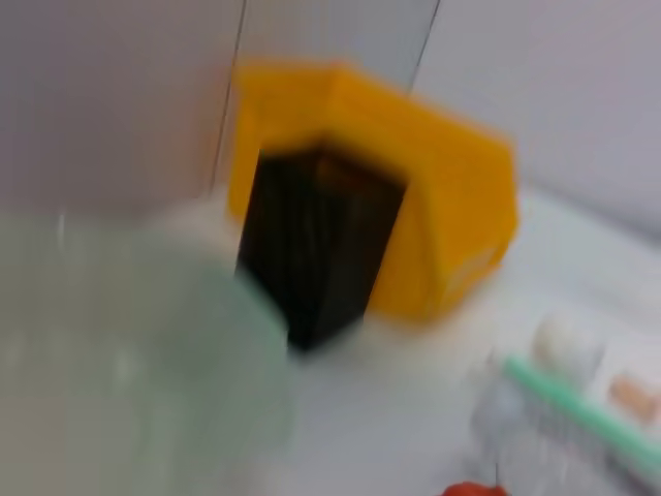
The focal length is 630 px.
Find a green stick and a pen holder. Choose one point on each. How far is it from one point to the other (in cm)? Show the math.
Green stick: at (589, 414), depth ≈ 41.7 cm
Pen holder: at (315, 249), depth ≈ 38.0 cm
Gap across the image ≈ 20.9 cm
Depth gap = 41.7 − 38.0 = 3.7 cm
Total distance = √(gap across the image² + depth gap²) = √(20.9² + 3.7²) = 21.2 cm
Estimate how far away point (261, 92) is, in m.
0.475
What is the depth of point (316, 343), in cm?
41.1
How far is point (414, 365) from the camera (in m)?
0.430
